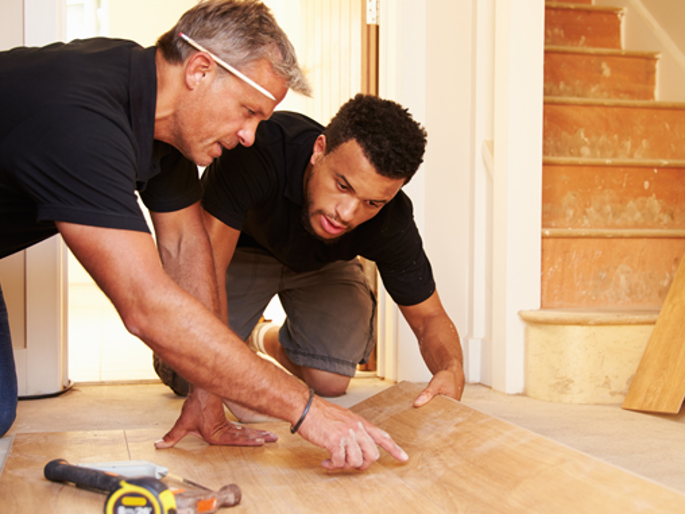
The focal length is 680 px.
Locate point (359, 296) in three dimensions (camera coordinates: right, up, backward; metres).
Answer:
(0.06, -0.15, -2.52)

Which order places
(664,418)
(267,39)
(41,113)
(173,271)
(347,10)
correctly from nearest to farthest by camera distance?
(41,113) < (267,39) < (173,271) < (664,418) < (347,10)

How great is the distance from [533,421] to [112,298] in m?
1.38

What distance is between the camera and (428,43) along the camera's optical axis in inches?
108

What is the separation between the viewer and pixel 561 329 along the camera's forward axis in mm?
2339

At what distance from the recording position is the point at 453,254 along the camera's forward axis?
275cm

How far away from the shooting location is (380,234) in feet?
6.09

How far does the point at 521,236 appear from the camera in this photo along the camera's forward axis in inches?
98.2

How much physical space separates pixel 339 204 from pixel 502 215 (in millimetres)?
1049

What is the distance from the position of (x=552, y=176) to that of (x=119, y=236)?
1.97 metres

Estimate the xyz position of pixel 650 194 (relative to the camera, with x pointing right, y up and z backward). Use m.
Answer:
(1.29, 0.26, -2.78)

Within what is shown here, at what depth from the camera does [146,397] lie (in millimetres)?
2491

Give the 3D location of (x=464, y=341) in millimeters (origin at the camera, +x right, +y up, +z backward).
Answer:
(498, -347, -2742)

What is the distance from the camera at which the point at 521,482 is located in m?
1.13

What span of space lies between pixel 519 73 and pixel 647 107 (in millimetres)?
998

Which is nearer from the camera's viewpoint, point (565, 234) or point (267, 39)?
point (267, 39)

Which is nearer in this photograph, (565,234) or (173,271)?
(173,271)

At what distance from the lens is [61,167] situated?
108cm

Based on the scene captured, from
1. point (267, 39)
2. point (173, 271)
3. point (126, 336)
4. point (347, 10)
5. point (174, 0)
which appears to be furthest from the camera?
point (174, 0)

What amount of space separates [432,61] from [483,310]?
1037mm

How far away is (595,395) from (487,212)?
0.84 m

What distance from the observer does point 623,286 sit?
2582 mm

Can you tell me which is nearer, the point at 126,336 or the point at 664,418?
the point at 664,418
